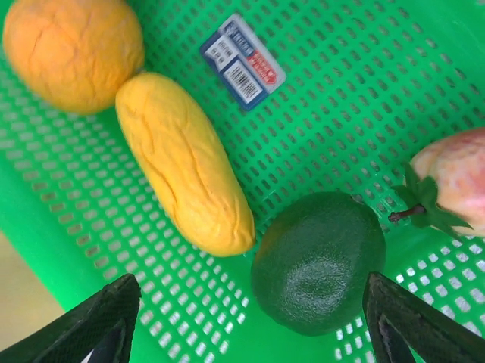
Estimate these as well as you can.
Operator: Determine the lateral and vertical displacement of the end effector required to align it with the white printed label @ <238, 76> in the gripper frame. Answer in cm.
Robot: Left by 0.8 cm, up by 5.0 cm.
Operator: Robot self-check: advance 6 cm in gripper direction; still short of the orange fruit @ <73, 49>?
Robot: Yep.
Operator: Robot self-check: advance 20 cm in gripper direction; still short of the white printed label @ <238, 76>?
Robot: Nope.
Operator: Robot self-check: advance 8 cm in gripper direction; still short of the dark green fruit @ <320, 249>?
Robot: Nope.
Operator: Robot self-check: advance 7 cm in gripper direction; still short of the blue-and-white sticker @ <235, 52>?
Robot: Yep.
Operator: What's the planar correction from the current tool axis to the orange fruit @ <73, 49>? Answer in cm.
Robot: Left by 9.5 cm, up by 6.8 cm.
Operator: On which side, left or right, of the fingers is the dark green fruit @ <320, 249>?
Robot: Right.
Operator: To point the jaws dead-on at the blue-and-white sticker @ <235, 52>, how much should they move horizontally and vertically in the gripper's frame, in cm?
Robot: Left by 1.0 cm, up by 6.4 cm.
